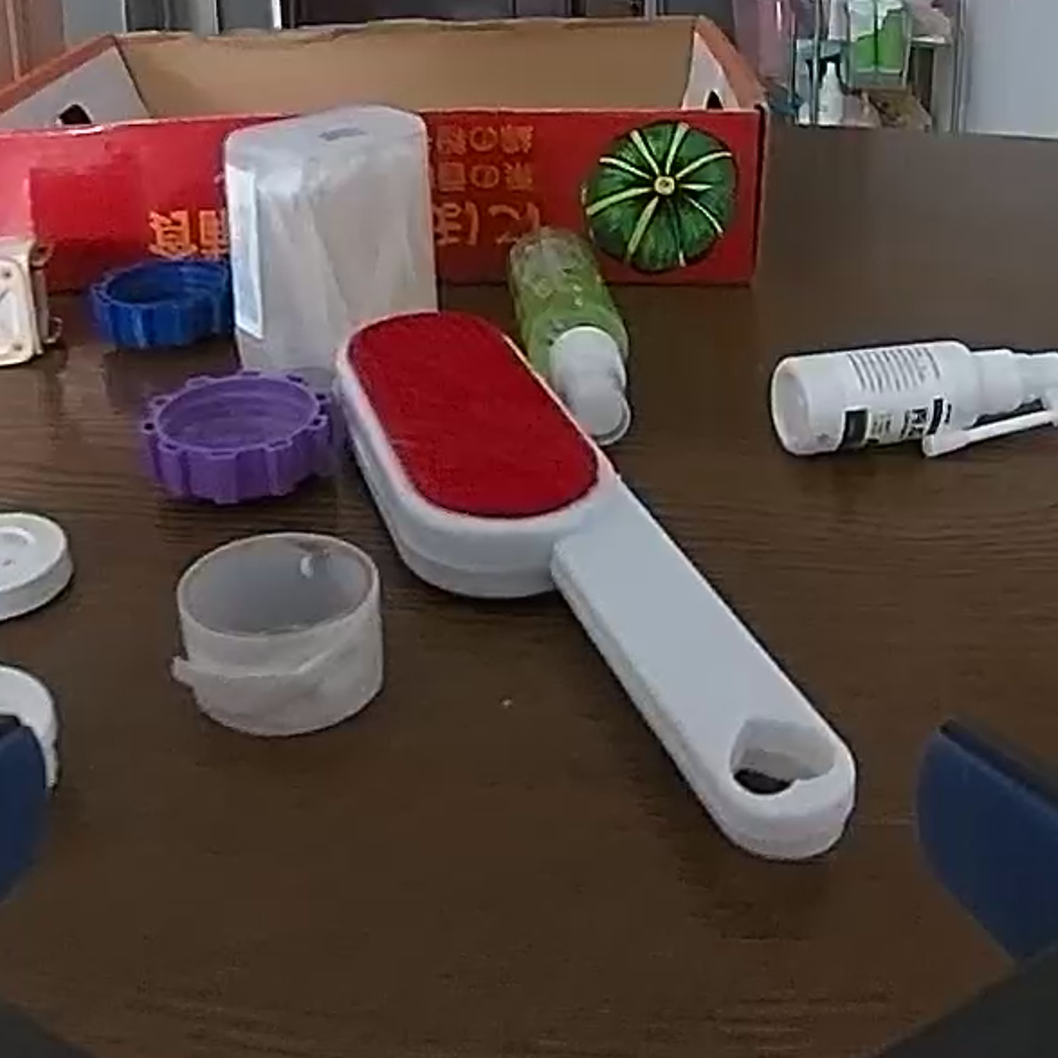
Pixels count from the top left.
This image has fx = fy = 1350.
Does dragging the blue lid rightward take it away from the middle of the image? Return JSON. -> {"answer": "no"}
If you covered the half of the photo that does show the blue lid, which half would stay visible, left or right? Return JSON. -> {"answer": "right"}
